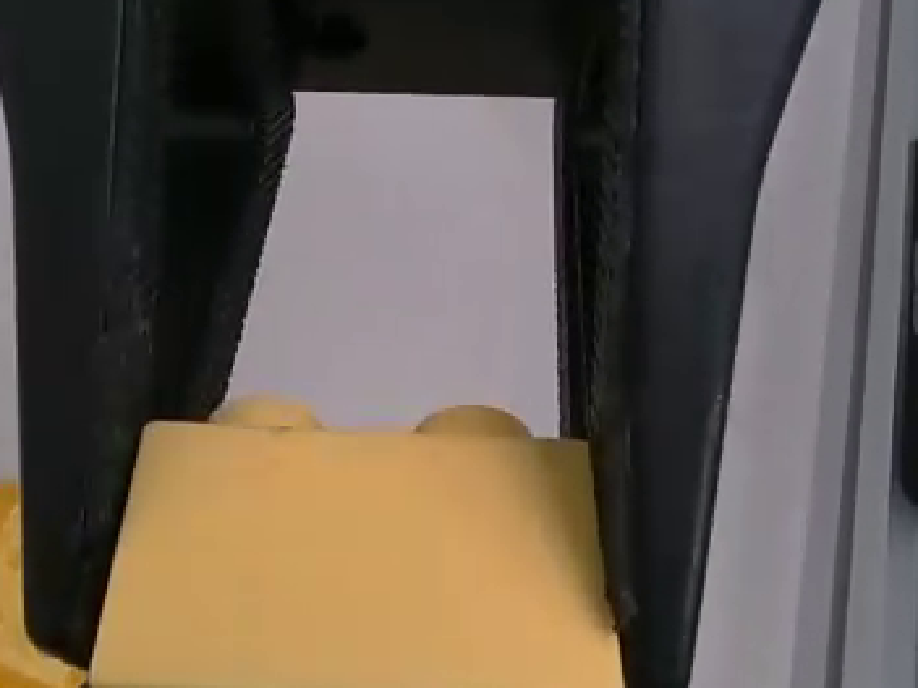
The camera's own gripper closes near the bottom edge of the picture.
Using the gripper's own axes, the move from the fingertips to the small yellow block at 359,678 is one millimetre right, twenty-seven millimetres up and twenty-six millimetres back.
